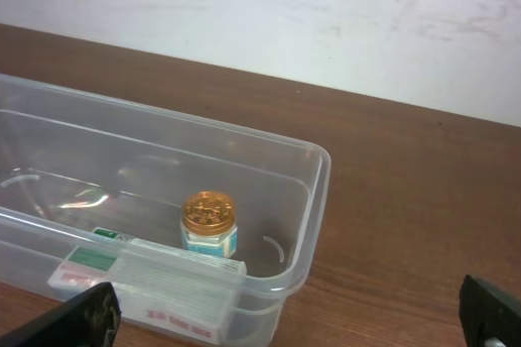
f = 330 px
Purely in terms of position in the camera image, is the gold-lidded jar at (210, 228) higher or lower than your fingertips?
higher
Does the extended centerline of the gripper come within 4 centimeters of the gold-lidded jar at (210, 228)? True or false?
false
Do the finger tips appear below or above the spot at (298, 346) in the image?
above
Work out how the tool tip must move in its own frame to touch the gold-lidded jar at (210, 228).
left by 4.7 centimeters, down by 5.7 centimeters and forward by 12.6 centimeters
